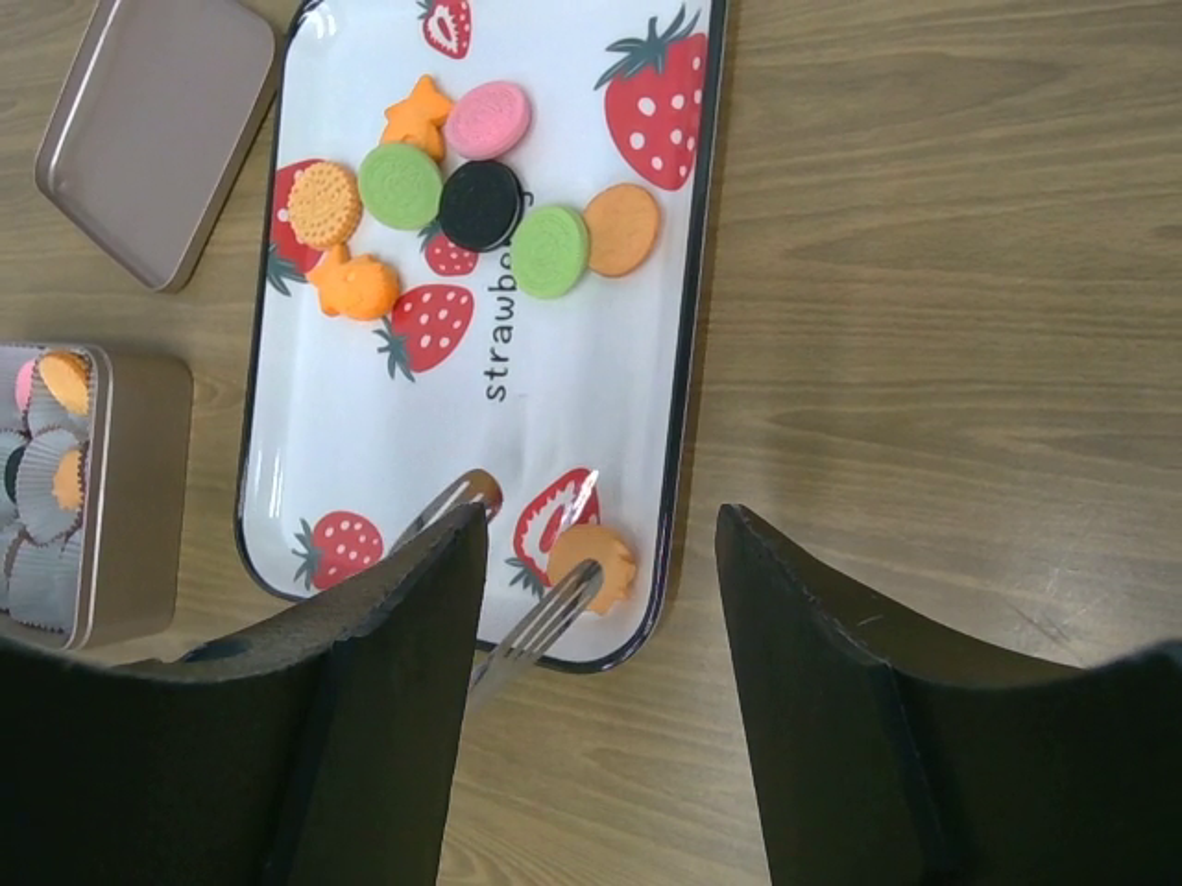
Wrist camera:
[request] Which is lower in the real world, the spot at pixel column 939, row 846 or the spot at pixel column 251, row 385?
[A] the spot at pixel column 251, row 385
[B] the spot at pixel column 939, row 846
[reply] [A]
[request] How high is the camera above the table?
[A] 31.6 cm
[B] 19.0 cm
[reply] [A]
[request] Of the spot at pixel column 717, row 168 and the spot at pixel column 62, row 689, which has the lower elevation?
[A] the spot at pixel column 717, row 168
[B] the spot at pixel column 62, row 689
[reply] [A]
